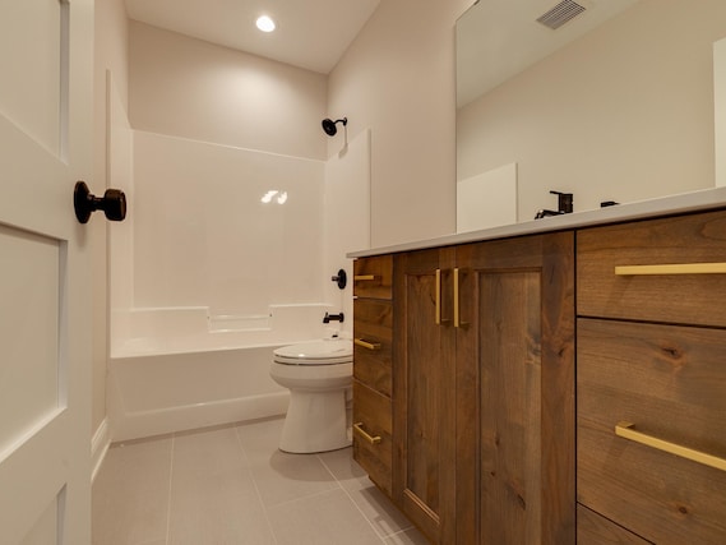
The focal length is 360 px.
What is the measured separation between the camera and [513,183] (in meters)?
1.42

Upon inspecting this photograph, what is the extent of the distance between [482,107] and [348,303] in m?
1.51

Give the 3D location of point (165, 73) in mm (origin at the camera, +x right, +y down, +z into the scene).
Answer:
(-1407, -1414, 2538)

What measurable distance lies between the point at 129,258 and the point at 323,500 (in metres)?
1.97

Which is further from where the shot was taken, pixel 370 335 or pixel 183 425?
pixel 183 425

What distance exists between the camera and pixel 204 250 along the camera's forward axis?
263cm

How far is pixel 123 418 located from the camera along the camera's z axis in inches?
75.8

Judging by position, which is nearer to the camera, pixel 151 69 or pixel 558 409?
pixel 558 409

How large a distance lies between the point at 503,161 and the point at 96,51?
1897 millimetres

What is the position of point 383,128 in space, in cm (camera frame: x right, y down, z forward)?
(12, -89, 222)

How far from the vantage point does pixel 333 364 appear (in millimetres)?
1725

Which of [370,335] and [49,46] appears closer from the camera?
[49,46]

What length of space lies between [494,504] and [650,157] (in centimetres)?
102

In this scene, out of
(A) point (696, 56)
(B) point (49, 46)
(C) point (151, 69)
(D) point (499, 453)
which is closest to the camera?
(B) point (49, 46)

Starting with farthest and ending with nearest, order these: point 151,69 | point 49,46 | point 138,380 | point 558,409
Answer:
1. point 151,69
2. point 138,380
3. point 558,409
4. point 49,46

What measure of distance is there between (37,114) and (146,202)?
89.9 inches

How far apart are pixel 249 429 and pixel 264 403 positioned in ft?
0.63

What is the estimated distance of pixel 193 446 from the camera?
6.11 feet

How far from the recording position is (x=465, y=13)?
1592mm

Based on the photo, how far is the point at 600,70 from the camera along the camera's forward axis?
116 cm

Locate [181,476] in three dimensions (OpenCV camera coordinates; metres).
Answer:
(-0.79, 0.89, 1.56)

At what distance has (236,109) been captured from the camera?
9.10 ft

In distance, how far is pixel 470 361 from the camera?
0.90m
